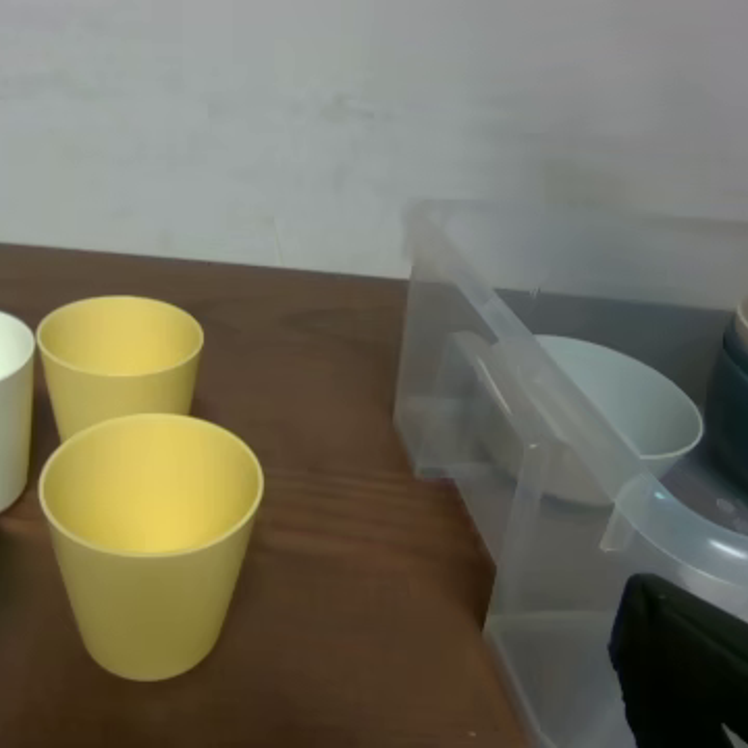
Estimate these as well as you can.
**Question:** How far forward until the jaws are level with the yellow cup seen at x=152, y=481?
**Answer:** ~6.1 inches.

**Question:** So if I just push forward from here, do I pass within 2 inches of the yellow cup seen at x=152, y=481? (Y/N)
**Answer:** N.

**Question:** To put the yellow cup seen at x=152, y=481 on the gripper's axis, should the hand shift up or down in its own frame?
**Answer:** Down.

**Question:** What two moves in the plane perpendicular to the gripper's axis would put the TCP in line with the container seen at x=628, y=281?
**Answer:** Right: 8.2 inches, down: 2.1 inches.

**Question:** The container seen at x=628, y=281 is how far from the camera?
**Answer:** ~15.8 inches.

